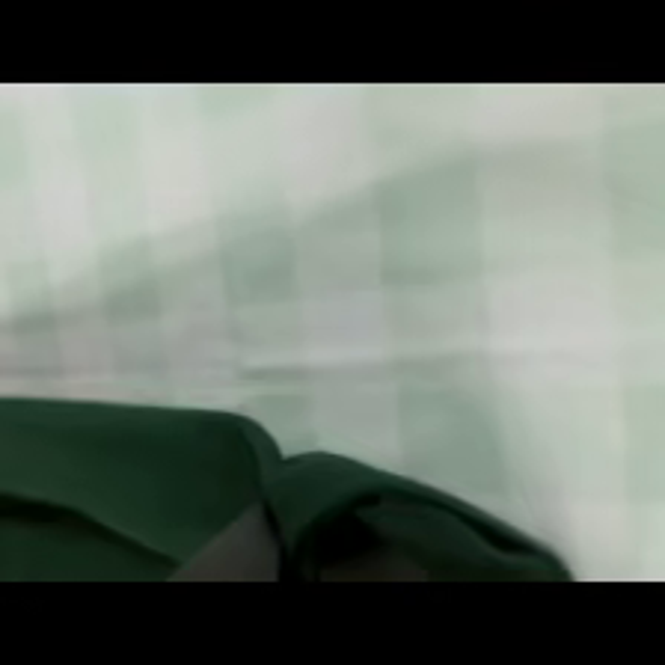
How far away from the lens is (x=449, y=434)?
0.834 ft

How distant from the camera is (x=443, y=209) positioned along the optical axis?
0.239m

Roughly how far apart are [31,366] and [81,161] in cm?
12.2

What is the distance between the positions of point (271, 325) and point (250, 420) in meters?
0.046

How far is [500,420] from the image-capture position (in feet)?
0.793

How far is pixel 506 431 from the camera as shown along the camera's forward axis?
0.241 meters

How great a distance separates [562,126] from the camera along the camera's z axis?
21.5 centimetres

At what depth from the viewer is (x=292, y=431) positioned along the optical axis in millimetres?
294

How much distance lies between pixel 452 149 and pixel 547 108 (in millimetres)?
32

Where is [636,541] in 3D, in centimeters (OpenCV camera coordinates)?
(11.4, 5.6, 22.4)

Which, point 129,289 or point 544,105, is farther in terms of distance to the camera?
point 129,289

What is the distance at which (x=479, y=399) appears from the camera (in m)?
0.244

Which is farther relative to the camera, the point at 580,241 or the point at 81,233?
the point at 81,233

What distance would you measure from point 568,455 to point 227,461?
0.494ft

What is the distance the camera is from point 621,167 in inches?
8.20

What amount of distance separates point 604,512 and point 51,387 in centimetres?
28.5

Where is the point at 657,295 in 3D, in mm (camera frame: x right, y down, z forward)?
(112, -23, 208)

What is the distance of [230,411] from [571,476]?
0.148 meters

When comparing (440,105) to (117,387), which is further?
(117,387)

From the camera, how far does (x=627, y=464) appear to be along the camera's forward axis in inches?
8.68

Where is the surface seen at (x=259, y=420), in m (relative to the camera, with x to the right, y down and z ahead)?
(-0.013, 0.023, 0.303)
